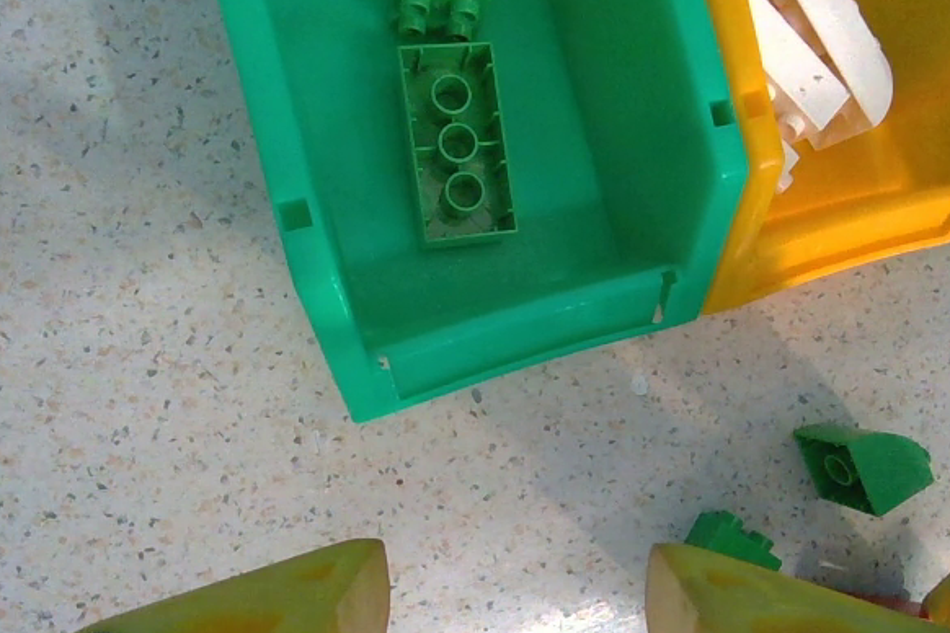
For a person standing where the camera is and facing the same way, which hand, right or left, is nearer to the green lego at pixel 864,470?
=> right
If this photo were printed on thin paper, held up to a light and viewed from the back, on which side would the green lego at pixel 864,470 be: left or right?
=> left
